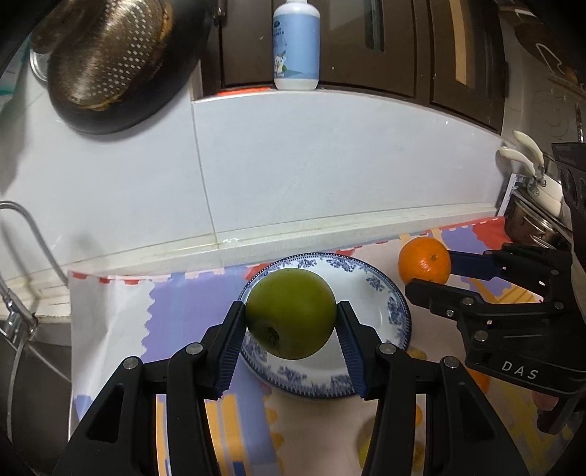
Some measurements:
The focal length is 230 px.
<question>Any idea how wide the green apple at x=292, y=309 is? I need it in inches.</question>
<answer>Best guess: 1.8 inches.</answer>
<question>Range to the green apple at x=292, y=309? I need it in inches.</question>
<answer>I'd estimate 3.8 inches.</answer>
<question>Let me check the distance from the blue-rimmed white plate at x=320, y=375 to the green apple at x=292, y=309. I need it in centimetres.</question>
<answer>About 15.0 centimetres apart.</answer>
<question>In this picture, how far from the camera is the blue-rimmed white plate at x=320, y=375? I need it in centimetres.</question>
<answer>20.2 centimetres, roughly.</answer>
